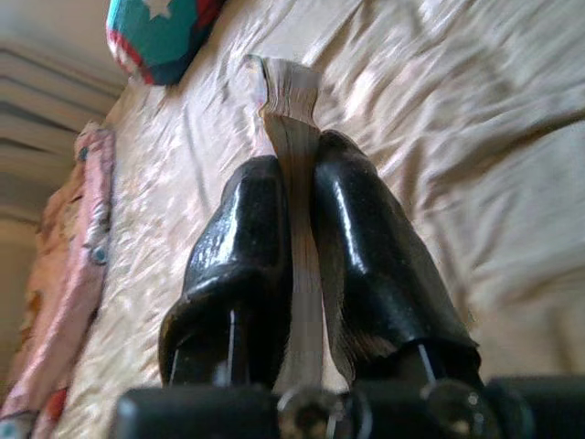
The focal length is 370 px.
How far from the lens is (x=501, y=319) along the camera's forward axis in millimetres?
263

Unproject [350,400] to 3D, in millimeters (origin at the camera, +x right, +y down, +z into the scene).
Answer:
(10, 29, 57)

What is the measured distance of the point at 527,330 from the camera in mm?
250

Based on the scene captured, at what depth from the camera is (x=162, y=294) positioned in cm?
65.7

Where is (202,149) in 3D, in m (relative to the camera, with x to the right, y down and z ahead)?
(-0.172, -0.131, 0.722)

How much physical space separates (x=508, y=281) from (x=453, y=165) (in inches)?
4.43

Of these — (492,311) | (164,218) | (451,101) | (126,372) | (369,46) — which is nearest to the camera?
(492,311)

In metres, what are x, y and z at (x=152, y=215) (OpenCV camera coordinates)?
(-0.301, -0.001, 0.803)

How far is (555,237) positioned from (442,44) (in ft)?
0.793

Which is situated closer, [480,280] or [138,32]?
[480,280]

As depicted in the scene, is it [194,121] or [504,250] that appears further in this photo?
[194,121]

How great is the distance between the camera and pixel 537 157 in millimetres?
279

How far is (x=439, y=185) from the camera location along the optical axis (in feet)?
1.090

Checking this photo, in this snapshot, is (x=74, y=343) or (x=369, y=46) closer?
(x=369, y=46)

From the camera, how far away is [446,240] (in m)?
0.311

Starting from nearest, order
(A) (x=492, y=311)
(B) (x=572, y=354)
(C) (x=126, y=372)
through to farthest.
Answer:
(B) (x=572, y=354) < (A) (x=492, y=311) < (C) (x=126, y=372)

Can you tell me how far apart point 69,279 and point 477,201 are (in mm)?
1012

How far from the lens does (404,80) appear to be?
1.339 ft

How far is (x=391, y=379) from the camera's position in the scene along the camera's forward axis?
0.253 feet

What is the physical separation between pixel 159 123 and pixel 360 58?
0.634m

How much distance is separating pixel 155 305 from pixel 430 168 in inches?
21.09

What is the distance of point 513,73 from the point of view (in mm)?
323

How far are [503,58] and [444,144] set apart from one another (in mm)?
95
